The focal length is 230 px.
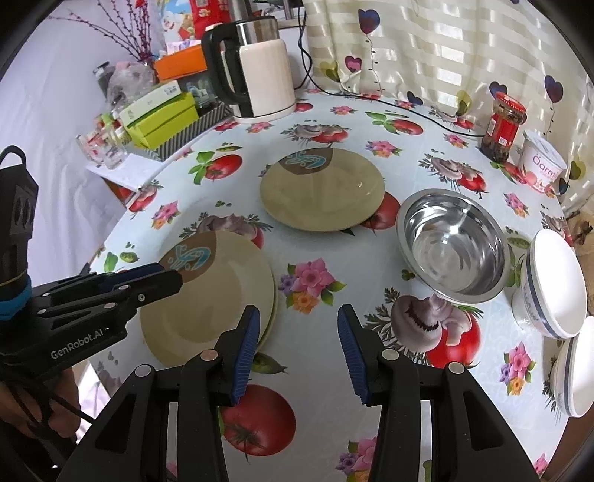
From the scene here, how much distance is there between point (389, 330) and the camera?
177mm

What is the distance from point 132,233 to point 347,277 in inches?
12.89

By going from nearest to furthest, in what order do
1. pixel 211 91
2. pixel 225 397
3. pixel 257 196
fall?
pixel 225 397 → pixel 257 196 → pixel 211 91

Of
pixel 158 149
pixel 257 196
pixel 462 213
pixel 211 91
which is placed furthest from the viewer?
pixel 211 91

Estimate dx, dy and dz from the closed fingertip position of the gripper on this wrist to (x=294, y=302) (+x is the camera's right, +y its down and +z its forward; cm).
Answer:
(-0.3, 1.0, 7.6)

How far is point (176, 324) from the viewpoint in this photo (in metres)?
0.199

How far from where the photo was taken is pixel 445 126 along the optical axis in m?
0.358

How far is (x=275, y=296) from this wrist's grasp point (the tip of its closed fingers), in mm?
66

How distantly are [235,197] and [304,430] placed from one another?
279mm

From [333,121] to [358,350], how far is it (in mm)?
422

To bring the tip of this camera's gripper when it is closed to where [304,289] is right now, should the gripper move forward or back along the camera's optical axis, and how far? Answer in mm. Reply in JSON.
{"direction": "forward", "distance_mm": 81}

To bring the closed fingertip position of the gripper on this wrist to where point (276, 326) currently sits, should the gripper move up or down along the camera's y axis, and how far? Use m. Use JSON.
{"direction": "down", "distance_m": 0.030}

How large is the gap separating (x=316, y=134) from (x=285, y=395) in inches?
14.97

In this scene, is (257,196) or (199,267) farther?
(257,196)

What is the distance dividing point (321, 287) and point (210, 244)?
12.4 cm

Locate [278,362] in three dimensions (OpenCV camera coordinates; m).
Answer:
(-0.015, 0.093, 0.177)

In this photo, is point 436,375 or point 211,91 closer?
point 436,375

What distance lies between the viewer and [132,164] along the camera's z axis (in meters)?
0.452

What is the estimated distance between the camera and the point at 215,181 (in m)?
0.323

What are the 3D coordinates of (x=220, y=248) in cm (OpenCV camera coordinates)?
(-7.9, -0.4, 22.7)

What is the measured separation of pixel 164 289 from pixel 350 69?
615 millimetres

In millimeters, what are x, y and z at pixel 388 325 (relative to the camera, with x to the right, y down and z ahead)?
(80, 64, 180)

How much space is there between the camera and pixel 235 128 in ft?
1.387

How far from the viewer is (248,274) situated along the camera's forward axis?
212 mm

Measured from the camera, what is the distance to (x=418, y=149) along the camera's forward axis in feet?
1.016

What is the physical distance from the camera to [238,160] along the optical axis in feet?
1.133

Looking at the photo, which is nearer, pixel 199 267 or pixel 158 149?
pixel 199 267
